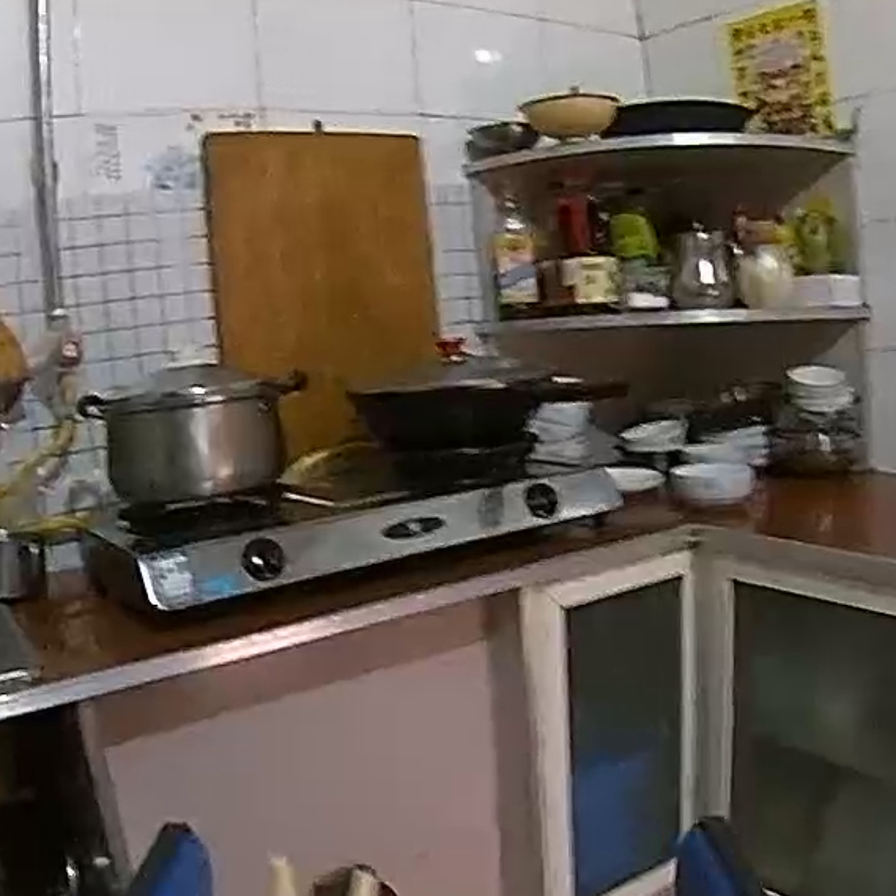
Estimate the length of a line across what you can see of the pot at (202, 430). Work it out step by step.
Physical size ≈ 17.5 cm
Edge pixels: (187, 366), (209, 500)
Size in the image = √((209 − 187)² + (500 − 366)²) = 136 px
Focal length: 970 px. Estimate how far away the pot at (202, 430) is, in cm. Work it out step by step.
Distance from the camera = focal length × physical size ÷ size in the image = 970 × 17.5 ÷ 136 = 124.8 cm
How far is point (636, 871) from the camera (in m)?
1.51
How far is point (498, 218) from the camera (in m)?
1.82
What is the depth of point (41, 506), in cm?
143.3
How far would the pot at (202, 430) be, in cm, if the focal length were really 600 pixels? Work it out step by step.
Distance from the camera = focal length × physical size ÷ size in the image = 600 × 17.5 ÷ 136 = 77.2 cm
